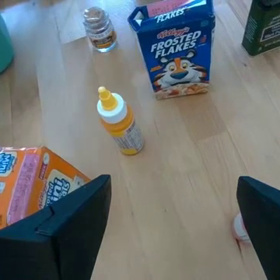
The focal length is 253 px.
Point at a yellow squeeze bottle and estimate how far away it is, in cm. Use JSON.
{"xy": [118, 125], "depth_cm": 25.3}
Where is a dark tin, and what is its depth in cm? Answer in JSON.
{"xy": [272, 26], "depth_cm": 31.4}
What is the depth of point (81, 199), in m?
0.080
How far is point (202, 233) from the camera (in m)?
0.273
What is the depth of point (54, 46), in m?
0.424
